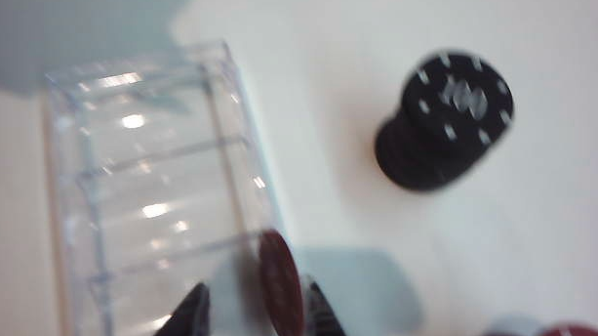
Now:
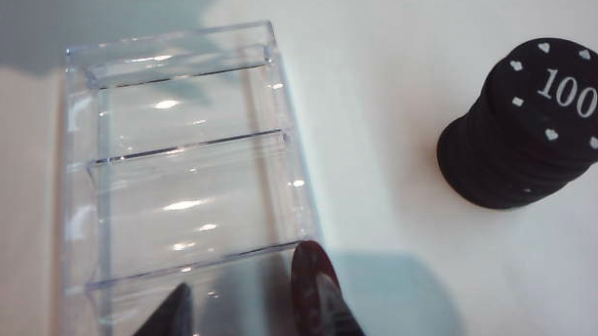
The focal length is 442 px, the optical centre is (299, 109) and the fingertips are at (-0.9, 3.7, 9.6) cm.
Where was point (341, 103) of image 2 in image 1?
[292, 107]
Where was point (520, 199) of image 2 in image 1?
[438, 185]
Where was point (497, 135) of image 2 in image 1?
[413, 136]
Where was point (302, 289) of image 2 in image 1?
[268, 269]
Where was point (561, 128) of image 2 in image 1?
[459, 130]
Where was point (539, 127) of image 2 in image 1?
[443, 130]
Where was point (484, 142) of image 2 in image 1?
[405, 141]
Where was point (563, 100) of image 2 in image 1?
[461, 106]
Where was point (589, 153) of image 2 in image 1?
[481, 147]
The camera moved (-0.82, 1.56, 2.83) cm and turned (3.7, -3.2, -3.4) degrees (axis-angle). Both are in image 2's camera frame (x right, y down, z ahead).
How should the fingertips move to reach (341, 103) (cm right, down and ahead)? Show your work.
In image 1: (292, 107)
Lens distortion: small
Corrected for the turn = (292, 107) rotated by (-3.7, 3.2, 3.4) degrees = (316, 136)
Shift in y = 136 − 103 = 33 px
Pixels from centre = 136 − 109 = 27 px
Depth = (focal length × move down − pixels from centre × move ahead) / shift = (442 × 1.56 − 27 × 2.83) / 33 = (689.52 − 76.41) / 33 = 613.11 / 33 = 18.6 cm
Right of the camera = (x − centre x) × depth / focal length = (341 − 299) × 18.6 / 442 = 1.8 cm
Down from the camera = (y − centre y) × depth / focal length = (103 − 109) × 18.6 / 442 = -0.3 cm
From the fingertips = (right, down, depth) − fingertips = (1.8, -0.3, 18.6) − (-0.9, 3.7, 9.6) = (2.7, -4.0, 9.0) cm
Between the fingers? no
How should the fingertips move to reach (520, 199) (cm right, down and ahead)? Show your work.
In image 1: (438, 185)
Lens distortion: small
Corrected for the turn = (438, 185) rotated by (-3.7, 3.2, 3.4) degrees = (462, 226)
Shift in x = 462 − 520 = -58 px
Pixels from centre = 462 − 299 = 163 px
Depth = (focal length × move right − pixels from centre × move ahead) / shift = (442 × (-0.82) − 163 × 2.83) / (-58) = (-362.44 − 461.29) / (-58) = -823.73 / (-58) = 14.2 cm
Right of the camera = (x − centre x) × depth / focal length = (520 − 299) × 14.2 / 442 = 7.1 cm
Down from the camera = (y − centre y) × depth / focal length = (199 − 109) × 14.2 / 442 = 2.9 cm
From the fingertips = (right, down, depth) − fingertips = (7.1, 2.9, 14.2) − (-0.9, 3.7, 9.6) = (8.0, -0.8, 4.6) cm
Between the fingers? no
